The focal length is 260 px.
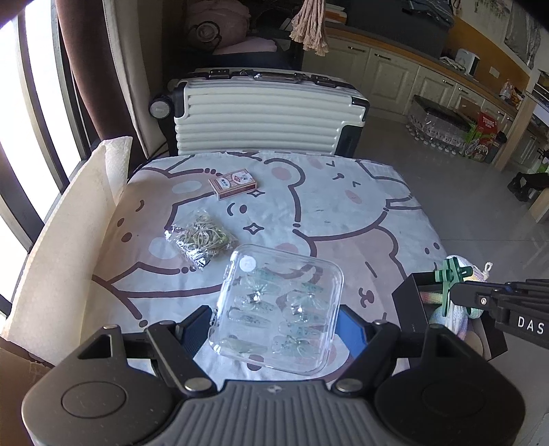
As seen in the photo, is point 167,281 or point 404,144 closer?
point 167,281

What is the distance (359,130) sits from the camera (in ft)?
1.966

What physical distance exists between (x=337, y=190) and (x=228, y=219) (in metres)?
0.258

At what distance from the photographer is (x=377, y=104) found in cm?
128.7

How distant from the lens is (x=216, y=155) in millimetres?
589

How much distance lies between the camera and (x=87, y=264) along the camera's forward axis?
14.44 inches

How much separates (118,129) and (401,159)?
1.163 meters

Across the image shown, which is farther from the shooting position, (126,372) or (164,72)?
(164,72)

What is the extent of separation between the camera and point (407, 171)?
101.1 centimetres

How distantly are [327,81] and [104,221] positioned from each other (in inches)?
24.78

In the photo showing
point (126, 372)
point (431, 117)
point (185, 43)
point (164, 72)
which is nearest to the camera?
point (126, 372)

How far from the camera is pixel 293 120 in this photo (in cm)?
56.0

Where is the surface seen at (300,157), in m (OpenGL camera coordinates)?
(0.068, 0.234, -0.613)

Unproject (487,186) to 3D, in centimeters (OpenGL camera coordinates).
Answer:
(130.2, 39.4, -112.1)

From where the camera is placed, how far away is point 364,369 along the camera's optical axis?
0.218 ft

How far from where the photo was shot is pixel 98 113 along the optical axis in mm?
397

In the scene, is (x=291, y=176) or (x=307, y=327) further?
(x=291, y=176)

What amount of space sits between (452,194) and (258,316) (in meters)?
1.229

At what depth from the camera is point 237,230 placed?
462mm

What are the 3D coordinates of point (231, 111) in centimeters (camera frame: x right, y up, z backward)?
(-9.7, 32.2, -52.2)

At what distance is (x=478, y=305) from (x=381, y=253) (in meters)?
0.319

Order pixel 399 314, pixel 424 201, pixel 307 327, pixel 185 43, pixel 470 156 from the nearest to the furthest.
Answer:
pixel 307 327, pixel 399 314, pixel 185 43, pixel 424 201, pixel 470 156

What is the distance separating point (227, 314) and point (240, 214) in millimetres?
365
